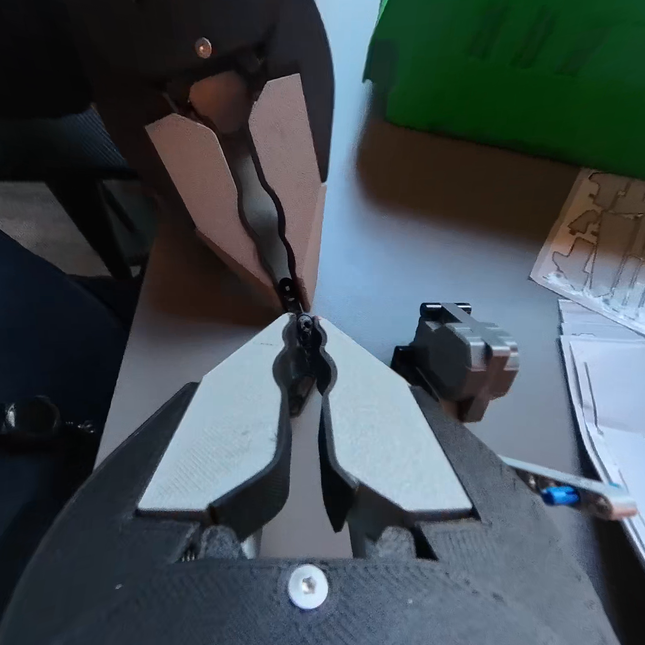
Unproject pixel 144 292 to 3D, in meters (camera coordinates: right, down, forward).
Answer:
(-0.102, -0.015, 0.192)

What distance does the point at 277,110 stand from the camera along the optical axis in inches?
5.70

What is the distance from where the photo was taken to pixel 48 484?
7.81 inches

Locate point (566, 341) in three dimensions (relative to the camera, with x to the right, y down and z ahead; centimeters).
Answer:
(13.6, 1.2, 19.9)

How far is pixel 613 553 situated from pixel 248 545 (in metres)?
0.173

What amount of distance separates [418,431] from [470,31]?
0.207 meters

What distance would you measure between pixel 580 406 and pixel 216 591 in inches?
8.11

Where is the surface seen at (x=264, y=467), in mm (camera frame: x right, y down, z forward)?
(-12, 31, 68)

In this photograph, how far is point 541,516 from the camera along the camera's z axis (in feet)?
0.205

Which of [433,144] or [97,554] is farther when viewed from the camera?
[433,144]

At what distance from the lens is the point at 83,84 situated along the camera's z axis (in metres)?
0.245

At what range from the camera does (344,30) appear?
11.07 inches

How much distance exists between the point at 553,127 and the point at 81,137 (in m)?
0.373

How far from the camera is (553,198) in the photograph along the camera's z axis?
236mm

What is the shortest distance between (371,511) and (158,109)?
6.19 inches

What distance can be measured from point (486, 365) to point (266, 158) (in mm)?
124

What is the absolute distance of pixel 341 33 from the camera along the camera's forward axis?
11.01 inches

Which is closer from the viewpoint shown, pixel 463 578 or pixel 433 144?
pixel 463 578

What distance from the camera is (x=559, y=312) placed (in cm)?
20.6

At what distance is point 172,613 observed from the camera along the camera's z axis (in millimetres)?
42
